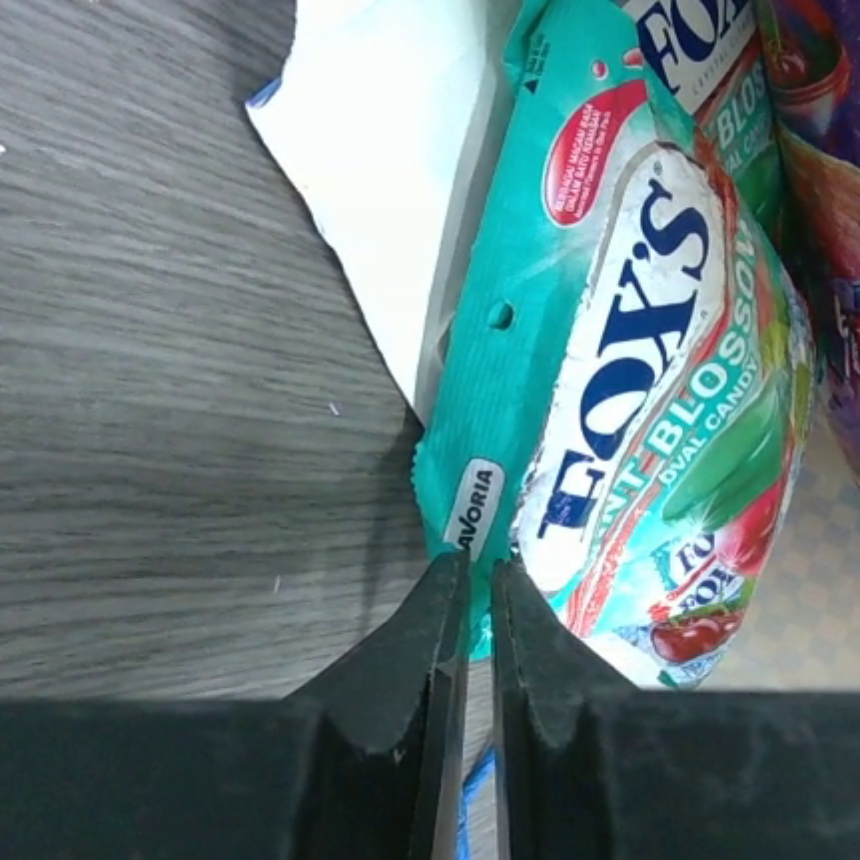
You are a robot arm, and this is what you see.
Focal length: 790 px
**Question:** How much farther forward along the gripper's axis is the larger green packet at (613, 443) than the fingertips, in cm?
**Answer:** 2.7 cm

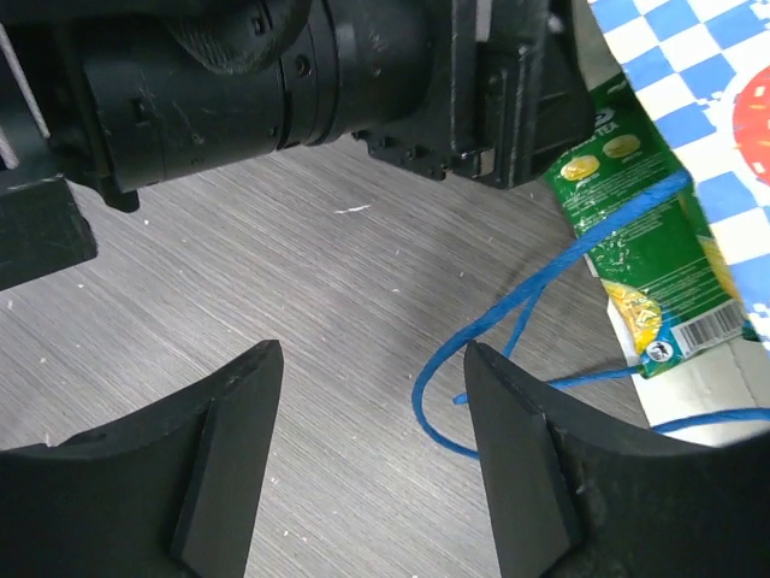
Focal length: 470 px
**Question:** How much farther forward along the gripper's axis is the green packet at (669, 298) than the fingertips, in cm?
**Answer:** 6.8 cm

